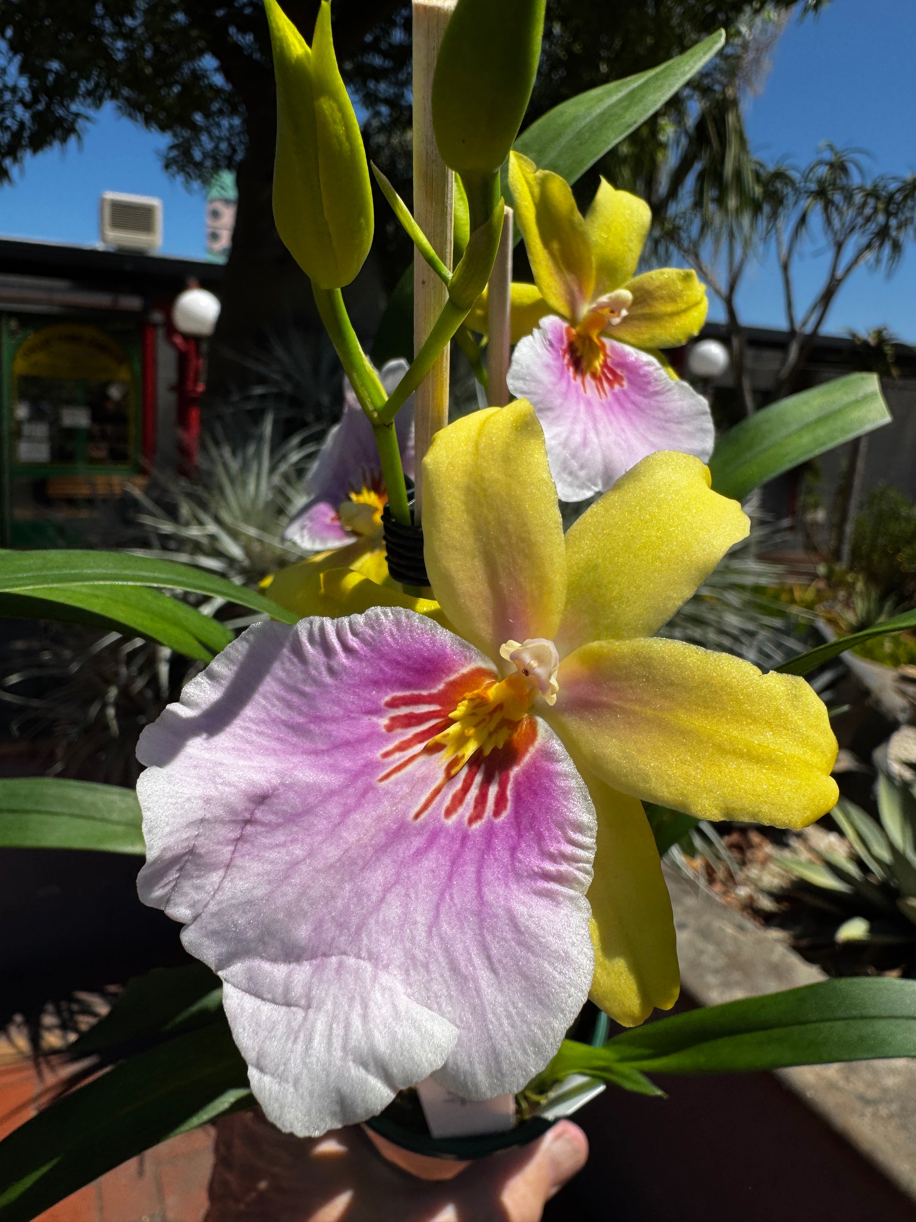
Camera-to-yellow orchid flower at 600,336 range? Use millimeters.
About 269 millimeters
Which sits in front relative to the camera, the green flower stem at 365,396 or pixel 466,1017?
Pixel 466,1017
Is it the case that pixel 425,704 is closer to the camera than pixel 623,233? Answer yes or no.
Yes
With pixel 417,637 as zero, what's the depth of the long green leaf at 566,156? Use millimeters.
About 93 millimeters
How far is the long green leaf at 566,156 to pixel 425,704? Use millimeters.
About 170 millimeters
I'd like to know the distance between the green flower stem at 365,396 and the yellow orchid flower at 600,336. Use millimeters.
About 83 millimeters
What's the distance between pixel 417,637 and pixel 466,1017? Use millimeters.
About 65 millimeters
